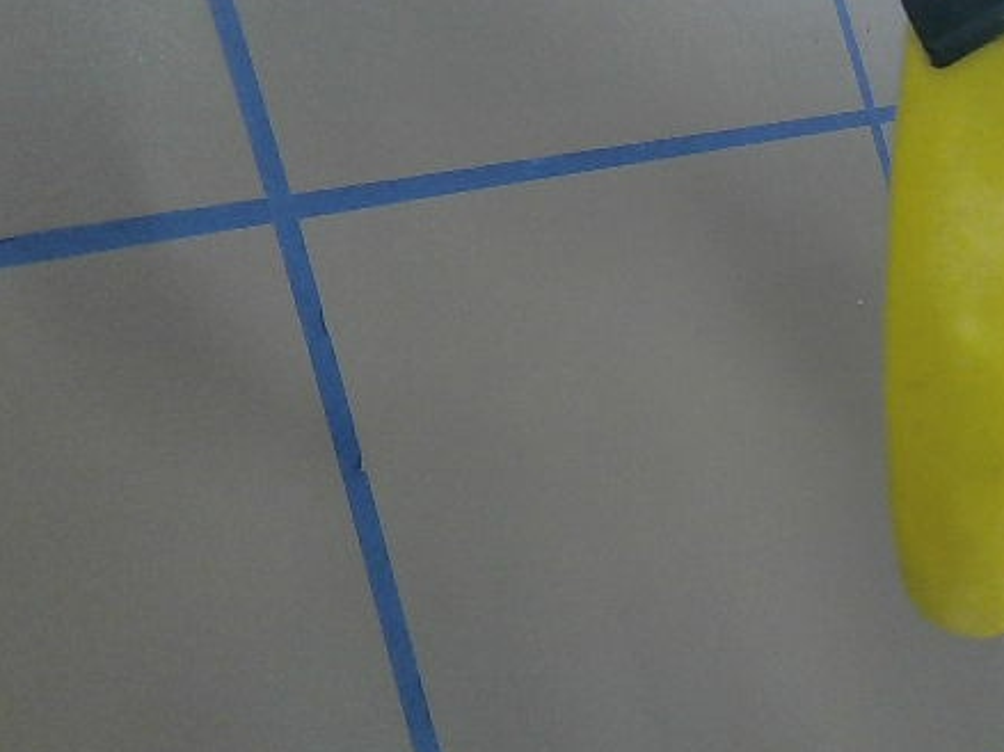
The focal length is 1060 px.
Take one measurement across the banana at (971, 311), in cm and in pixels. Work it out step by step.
Physical span ≈ 15.3 cm
Opposite edges: (969, 634), (974, 53)
Span in the image = √((974 - 969)² + (634 - 53)²) = 581 px
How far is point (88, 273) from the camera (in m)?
0.358
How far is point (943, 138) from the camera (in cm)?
25.7
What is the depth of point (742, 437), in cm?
54.2
